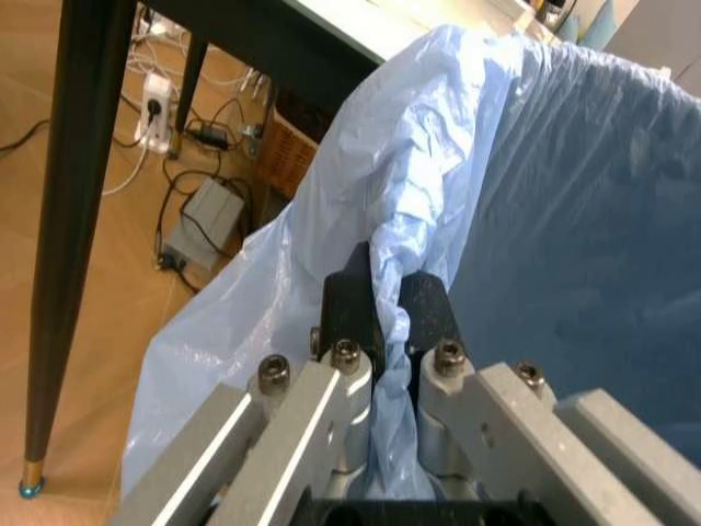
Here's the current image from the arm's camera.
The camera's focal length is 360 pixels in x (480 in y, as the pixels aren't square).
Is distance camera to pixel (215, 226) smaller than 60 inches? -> yes
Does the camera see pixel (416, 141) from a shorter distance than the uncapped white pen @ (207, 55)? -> I can't find the uncapped white pen in this picture.
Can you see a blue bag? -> yes
